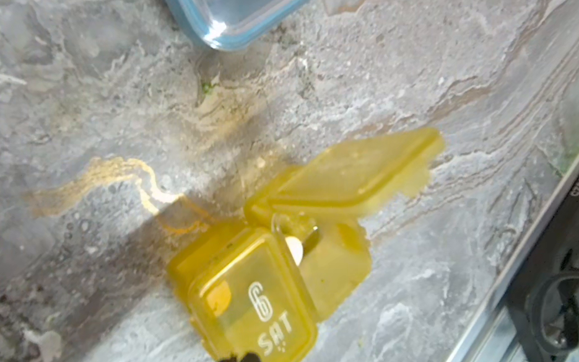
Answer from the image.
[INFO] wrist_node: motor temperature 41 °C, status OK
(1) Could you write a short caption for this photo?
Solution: A yellow pillbox with an open lid on a marbled counter.
(2) hey which is further back, the spot at column 153, row 287 or the spot at column 529, row 22
Tell me briefly.
Solution: I'd go with the spot at column 529, row 22.
(3) What's the 3D distance the spot at column 322, row 87 to the small amber pillbox seen at column 258, row 305? Tell me briefly.
Solution: Just about 73 mm.
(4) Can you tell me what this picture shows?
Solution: A translucent yellow pill organizer sits on a grey marbled surface with one lid open and another compartment marked SAT, while part of a clear, blue-tinted object shows at the top edge.
(5) Estimate the distance from the camera to the small amber pillbox seen at column 258, row 305. Tell me briefly.
Solution: That's 114 mm.
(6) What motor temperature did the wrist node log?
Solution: The logged motor temperature was 41 °C.
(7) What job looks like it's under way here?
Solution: Handling a pill organizer
